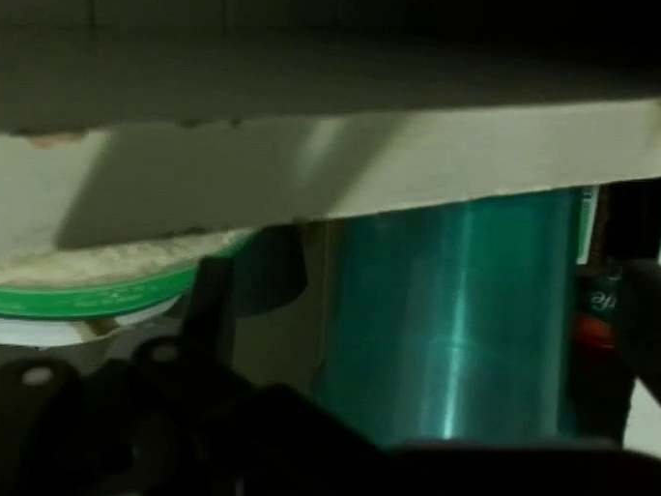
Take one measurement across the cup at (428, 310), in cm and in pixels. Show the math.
Real span ≈ 7.1 cm
Endpoints: (328, 303), (569, 322)
Span in the image = √((569 - 328)² + (322 - 303)²) = 242 px
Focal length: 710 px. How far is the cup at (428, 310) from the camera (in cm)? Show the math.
Depth = focal length · real span / span in the image = 710 · 7.1 / 242 = 20.8 cm
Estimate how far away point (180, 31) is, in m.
0.39
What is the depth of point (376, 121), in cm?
13.7
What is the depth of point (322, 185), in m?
0.14
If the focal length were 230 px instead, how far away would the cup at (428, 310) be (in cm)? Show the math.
Depth = focal length · real span / span in the image = 230 · 7.1 / 242 = 6.7 cm
